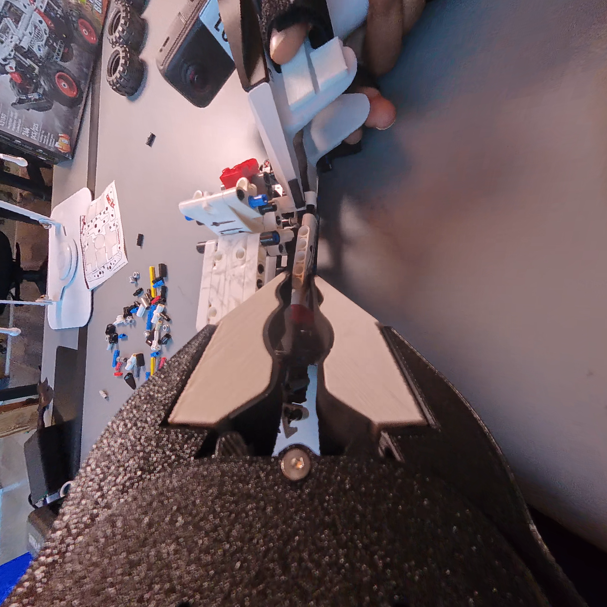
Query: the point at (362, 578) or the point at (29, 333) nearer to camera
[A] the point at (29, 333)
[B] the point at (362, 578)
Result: B
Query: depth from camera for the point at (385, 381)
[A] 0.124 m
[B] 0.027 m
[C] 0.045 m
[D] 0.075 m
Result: D
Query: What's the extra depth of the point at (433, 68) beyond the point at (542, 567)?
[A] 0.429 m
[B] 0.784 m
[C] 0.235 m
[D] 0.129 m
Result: D
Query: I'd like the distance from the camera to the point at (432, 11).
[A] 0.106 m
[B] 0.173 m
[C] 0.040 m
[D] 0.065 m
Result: B
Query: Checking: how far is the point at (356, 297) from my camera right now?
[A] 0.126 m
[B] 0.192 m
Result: B
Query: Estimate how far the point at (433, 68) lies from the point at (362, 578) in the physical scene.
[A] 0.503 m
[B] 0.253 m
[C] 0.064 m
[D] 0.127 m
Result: B
